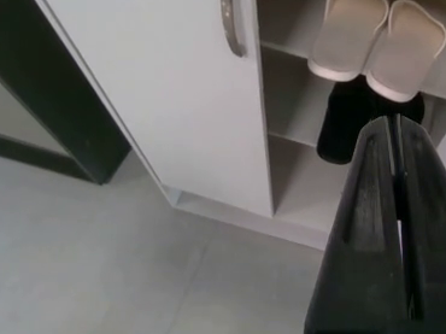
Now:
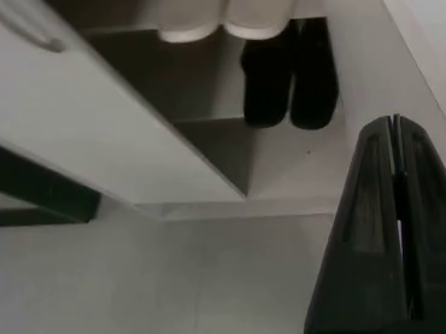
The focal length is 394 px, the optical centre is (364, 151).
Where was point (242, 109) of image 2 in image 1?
[317, 140]
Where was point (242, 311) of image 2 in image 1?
[225, 322]
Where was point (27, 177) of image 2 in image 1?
[75, 126]
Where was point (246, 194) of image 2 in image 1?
[275, 212]
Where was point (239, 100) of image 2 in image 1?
[315, 132]
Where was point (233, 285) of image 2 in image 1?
[224, 293]
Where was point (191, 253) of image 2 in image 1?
[192, 249]
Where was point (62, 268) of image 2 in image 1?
[58, 221]
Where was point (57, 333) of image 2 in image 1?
[29, 285]
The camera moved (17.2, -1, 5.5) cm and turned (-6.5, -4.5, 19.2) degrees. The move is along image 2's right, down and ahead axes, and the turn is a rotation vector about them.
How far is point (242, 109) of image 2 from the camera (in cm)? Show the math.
Match in image 1: (317, 140)
Lens distortion: small
Without the rotation = (317, 140) rotated by (6.5, 4.5, -19.2) degrees = (339, 107)
Disparity in x = 339 - 242 = 97 px
Pixels from centre = 339 - 364 = -25 px
Depth = (focal length * move right - pixels from centre * move ahead) / disparity = (394 * 17.2 - (-25) * 5.5) / 97 = (6776.8 - (-137.5)) / 97 = 6914.3 / 97 = 71.3 cm
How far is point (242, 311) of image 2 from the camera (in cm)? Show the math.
Match in image 1: (225, 322)
Lens distortion: small
Without the rotation = (225, 322) rotated by (6.5, 4.5, -19.2) degrees = (316, 298)
Disparity in x = 316 - 242 = 74 px
Pixels from centre = 316 - 364 = -48 px
Depth = (focal length * move right - pixels from centre * move ahead) / disparity = (394 * 17.2 - (-48) * 5.5) / 74 = (6776.8 - (-264)) / 74 = 7040.8 / 74 = 95.1 cm
